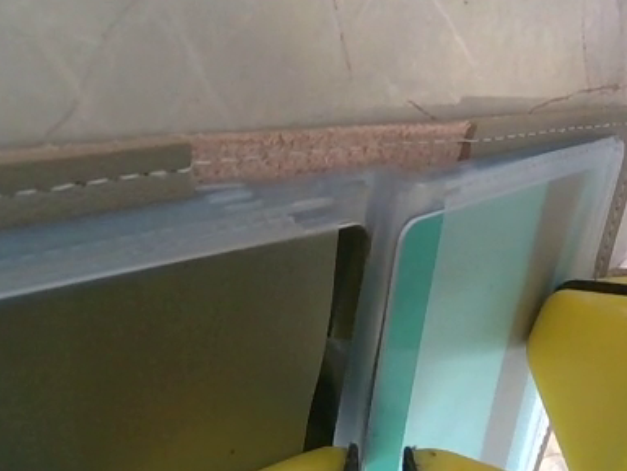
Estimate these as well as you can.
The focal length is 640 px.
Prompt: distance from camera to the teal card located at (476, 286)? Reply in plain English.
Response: The teal card located at (476, 286) sits about 100 mm away.

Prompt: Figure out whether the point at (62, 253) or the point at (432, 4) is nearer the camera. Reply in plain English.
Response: The point at (62, 253) sits closer.

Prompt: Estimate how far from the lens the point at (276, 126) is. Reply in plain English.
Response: Estimated at 75 mm.

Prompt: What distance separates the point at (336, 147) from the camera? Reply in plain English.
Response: Close to 81 mm.

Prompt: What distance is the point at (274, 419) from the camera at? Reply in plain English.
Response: The camera is 81 mm from the point at (274, 419).

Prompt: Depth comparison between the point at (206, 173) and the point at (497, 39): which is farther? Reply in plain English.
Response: My answer is the point at (497, 39).

